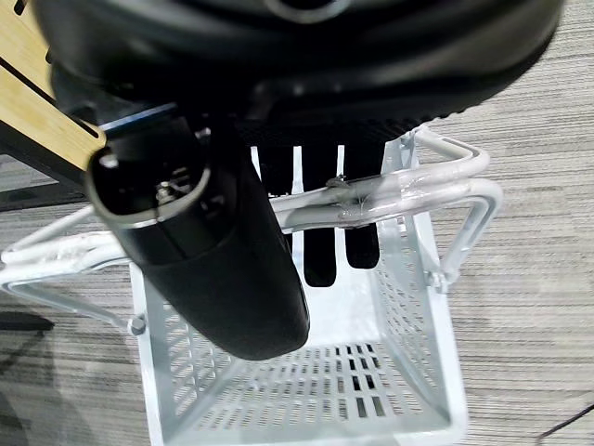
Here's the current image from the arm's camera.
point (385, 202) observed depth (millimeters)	95
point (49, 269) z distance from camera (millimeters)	126
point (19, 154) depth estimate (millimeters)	560
